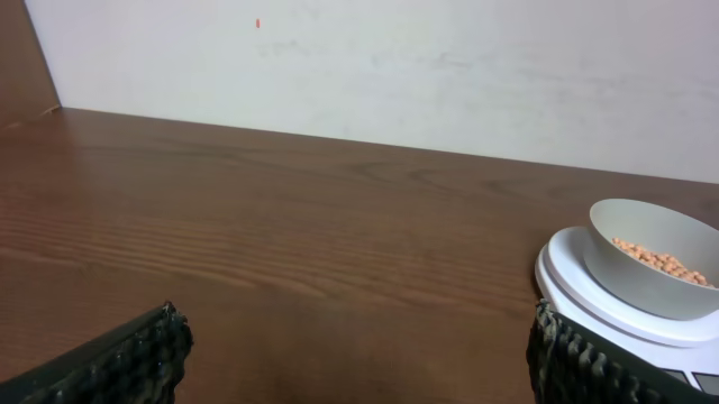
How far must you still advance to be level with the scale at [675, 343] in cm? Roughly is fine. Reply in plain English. Approximately 13 centimetres.
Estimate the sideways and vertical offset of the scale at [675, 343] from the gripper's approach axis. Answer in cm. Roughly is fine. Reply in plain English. The gripper should go 24 centimetres right and 14 centimetres down.
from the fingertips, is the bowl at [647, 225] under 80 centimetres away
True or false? true
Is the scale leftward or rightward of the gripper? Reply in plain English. I'd say right.
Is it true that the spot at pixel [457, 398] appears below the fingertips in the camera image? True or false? True.
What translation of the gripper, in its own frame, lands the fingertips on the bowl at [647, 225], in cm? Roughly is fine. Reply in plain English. The TCP reaches the bowl at [647, 225] after a tool-frame translation of 27 centimetres right, 10 centimetres down and 23 centimetres forward.
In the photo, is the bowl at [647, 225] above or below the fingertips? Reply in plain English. In the photo, the bowl at [647, 225] is above the fingertips.
